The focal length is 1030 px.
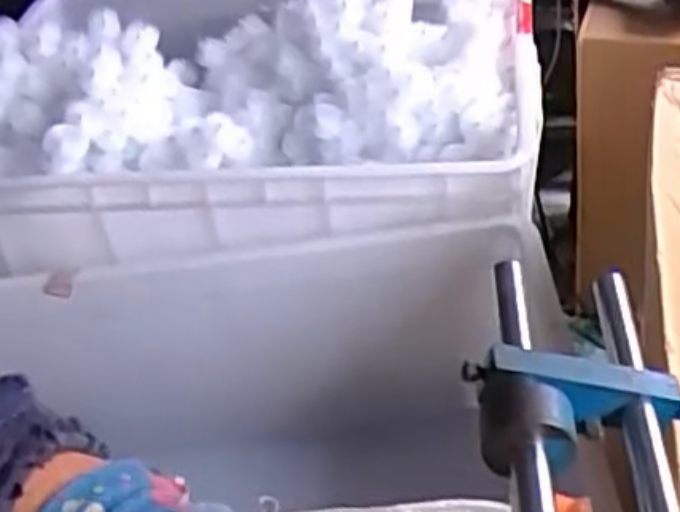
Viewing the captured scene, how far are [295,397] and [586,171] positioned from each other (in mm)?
574

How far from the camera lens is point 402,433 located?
3.606 feet

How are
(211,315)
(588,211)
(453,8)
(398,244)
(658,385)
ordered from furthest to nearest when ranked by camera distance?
1. (588,211)
2. (453,8)
3. (211,315)
4. (398,244)
5. (658,385)

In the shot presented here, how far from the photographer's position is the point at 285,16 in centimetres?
110.8

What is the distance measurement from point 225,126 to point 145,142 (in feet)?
0.294

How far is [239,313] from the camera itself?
3.359 feet

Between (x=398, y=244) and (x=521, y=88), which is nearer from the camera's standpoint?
(x=398, y=244)

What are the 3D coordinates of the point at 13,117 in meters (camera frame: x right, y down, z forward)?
(-0.335, -0.143, 1.072)

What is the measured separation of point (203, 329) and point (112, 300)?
0.093m

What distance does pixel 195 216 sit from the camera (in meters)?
0.981

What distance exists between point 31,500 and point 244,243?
638 mm

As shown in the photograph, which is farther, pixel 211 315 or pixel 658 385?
pixel 211 315

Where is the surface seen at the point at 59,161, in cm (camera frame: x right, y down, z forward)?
(-26.8, -9.0, 99.9)

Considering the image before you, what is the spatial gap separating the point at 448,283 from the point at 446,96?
190 mm

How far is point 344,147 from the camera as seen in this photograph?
1.026 meters

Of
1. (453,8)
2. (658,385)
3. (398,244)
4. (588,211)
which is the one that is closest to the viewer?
(658,385)

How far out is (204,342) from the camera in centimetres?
105.9

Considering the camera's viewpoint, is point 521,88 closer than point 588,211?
Yes

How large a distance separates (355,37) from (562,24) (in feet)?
1.936

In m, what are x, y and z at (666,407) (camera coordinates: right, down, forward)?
(0.141, 0.065, 0.439)

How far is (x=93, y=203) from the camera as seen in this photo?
988 mm

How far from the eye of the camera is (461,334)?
0.995 meters

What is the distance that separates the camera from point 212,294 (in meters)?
1.009
